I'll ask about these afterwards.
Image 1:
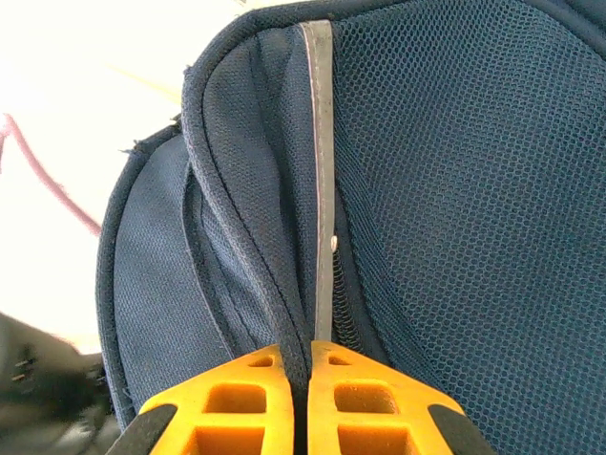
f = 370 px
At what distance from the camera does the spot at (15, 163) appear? The camera is 581 millimetres from the spot at (15, 163).
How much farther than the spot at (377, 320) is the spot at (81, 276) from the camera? Estimated 577 millimetres.
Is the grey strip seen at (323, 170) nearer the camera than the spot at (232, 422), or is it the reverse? That's the spot at (232, 422).
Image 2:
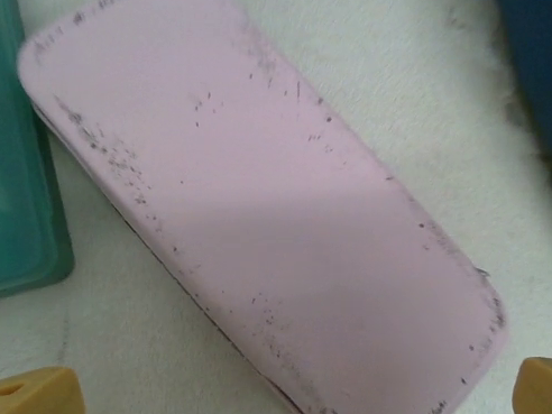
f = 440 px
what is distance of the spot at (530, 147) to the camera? Its depth is about 174 millimetres.
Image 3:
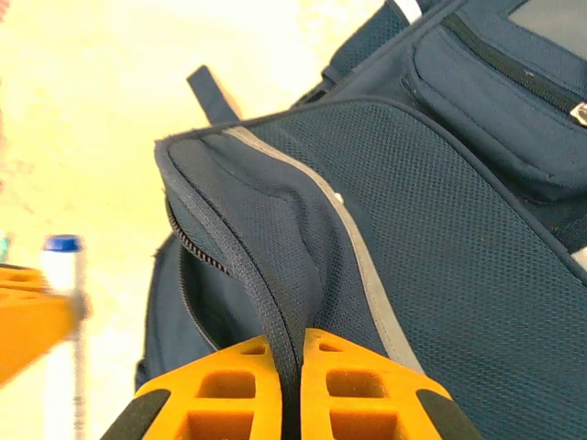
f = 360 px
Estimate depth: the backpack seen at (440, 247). Estimated at 151 millimetres.
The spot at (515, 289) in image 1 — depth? That's 119 millimetres.
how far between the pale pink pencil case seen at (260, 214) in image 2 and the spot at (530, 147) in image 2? It comes to 122 millimetres.
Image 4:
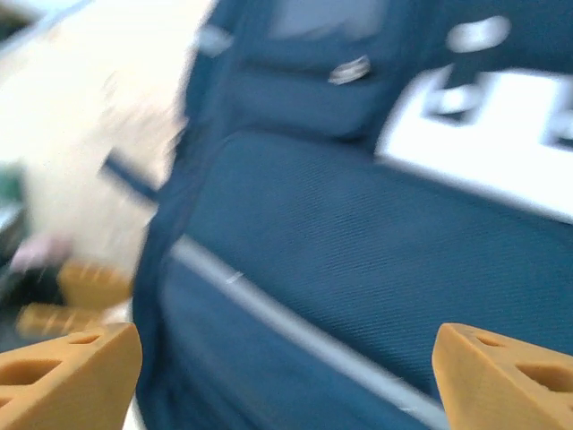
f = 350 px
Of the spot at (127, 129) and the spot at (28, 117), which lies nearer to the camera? The spot at (127, 129) is in front.
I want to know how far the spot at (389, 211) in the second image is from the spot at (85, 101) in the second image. roughly 92 millimetres
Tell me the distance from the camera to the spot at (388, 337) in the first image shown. Estimated at 111 millimetres.
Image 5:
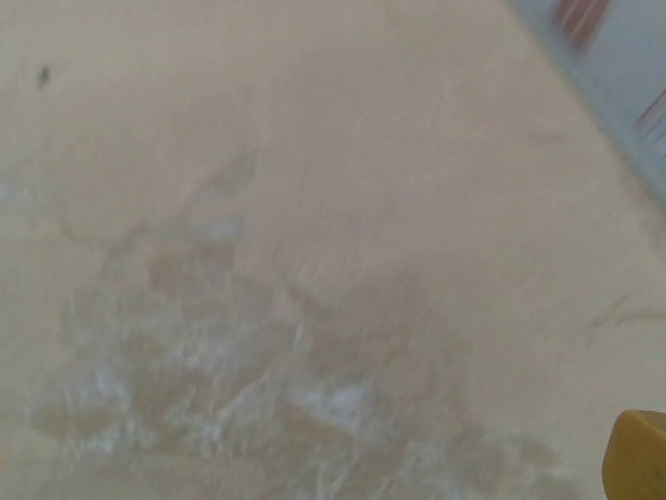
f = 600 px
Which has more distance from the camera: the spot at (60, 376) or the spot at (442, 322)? Probably the spot at (442, 322).
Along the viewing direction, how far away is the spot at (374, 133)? Roughly 236 millimetres from the viewpoint.
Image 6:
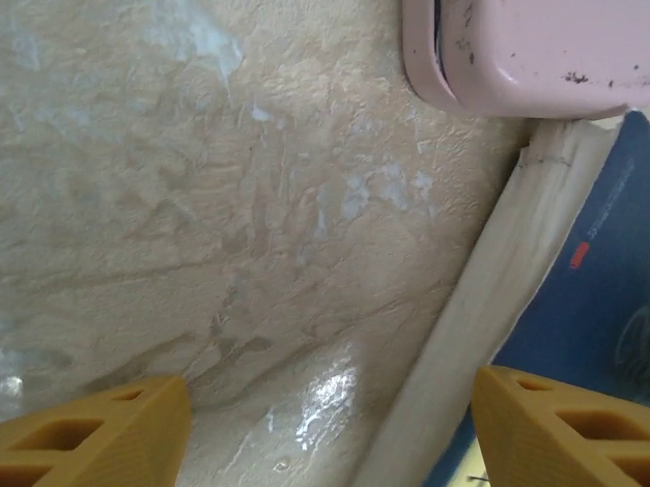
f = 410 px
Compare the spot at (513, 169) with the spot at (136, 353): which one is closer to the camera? The spot at (136, 353) is nearer the lens.
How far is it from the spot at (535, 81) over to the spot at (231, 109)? roughly 64 millimetres
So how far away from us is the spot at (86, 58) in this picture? Roughly 77 millimetres.
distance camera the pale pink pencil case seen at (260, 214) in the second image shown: Estimated at 122 millimetres.
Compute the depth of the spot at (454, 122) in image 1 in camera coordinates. Around 123 millimetres.
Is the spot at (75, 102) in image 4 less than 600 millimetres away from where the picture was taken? Yep
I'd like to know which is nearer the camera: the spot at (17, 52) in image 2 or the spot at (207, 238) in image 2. The spot at (207, 238) in image 2 is the nearer one.
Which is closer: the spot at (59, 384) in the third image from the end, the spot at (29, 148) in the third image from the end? The nearer one is the spot at (59, 384) in the third image from the end.
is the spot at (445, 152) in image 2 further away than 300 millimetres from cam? Nope
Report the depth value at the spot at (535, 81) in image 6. The spot at (535, 81) in image 6 sits about 84 millimetres away.
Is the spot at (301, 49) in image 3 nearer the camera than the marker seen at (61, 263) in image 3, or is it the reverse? the marker seen at (61, 263) in image 3
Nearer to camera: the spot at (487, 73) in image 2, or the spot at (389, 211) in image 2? The spot at (389, 211) in image 2 is closest.
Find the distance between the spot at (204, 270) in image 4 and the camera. The spot at (204, 270) in image 4 sits about 243 millimetres away.
